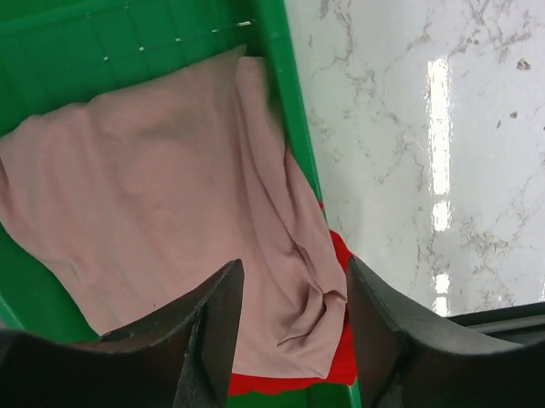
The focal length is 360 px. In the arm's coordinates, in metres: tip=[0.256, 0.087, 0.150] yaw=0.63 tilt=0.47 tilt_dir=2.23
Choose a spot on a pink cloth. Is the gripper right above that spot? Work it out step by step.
Pink cloth: at (159, 182)
Spot straight below the gripper: (295, 216)
Offset right in the picture ~ -0.086 m
Offset up in the picture ~ 0.011 m
Picture right, in the arm's axes = (cos(yaw), sin(yaw)) = (cos(0.63), sin(0.63)) = (0.808, 0.589)
Picture up, in the arm's axes = (-sin(yaw), cos(yaw)) = (-0.589, 0.808)
Move = offset right * picture right + offset up * picture up = -0.086 * (0.808, 0.589) + 0.011 * (-0.589, 0.808) = (-0.076, -0.042) m
Target = tip + move = (0.256, 0.087) + (-0.076, -0.042) = (0.180, 0.045) m
Length of the move = sqrt((-0.076)**2 + (-0.042)**2) = 0.087 m
Lined up (within 0.02 m)? 0.087 >= 0.02, so no
